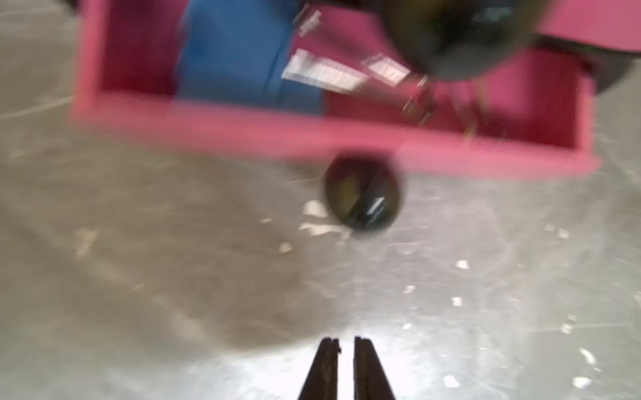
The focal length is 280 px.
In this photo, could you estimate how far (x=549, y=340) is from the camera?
14.6 centimetres

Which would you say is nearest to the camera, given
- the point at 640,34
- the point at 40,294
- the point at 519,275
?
the point at 640,34

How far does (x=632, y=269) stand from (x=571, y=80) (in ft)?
0.43

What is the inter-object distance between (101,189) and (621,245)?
0.896 feet

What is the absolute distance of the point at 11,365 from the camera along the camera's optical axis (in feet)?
0.40

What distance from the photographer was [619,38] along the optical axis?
7.5 cm

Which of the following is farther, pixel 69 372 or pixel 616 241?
pixel 616 241

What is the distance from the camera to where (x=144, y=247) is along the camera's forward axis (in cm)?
12.7

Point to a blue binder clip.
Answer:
(234, 39)

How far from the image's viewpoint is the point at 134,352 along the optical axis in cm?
12.5

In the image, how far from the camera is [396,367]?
137mm

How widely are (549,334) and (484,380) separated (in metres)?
0.04

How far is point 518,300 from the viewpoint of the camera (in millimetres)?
144

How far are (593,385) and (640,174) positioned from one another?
12.0 centimetres

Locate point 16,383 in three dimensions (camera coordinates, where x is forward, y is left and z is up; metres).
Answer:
(0.121, 0.119, -0.068)

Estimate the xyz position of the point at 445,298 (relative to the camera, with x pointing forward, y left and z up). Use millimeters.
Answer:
(140, -65, -48)

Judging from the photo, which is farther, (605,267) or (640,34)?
(605,267)

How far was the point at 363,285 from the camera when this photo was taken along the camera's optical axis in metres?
0.14
